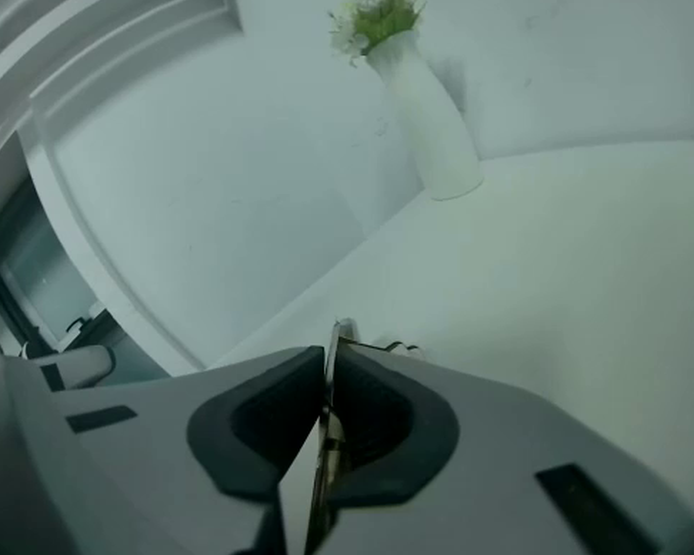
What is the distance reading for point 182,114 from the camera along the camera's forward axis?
0.509 meters

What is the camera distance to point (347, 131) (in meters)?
0.555

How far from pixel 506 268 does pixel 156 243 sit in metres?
0.951

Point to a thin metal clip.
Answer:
[339,333]

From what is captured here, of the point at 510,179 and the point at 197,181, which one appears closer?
the point at 510,179

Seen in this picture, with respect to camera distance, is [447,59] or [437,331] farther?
[447,59]

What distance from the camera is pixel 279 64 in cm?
50.9

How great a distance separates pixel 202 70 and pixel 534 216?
107.4cm

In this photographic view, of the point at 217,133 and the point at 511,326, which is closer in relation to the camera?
the point at 511,326

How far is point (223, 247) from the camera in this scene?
724 millimetres

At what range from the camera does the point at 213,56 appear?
1.542ft

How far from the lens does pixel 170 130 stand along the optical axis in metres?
0.511

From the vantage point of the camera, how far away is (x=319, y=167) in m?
0.784

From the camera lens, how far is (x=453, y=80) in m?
0.266

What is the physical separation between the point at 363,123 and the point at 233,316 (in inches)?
32.81

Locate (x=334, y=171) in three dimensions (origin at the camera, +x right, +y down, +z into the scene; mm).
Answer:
(-45, -407, 765)

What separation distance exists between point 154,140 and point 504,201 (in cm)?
100.6

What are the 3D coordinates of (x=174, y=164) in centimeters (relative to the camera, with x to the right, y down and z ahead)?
(-61.0, -37.6, 55.9)
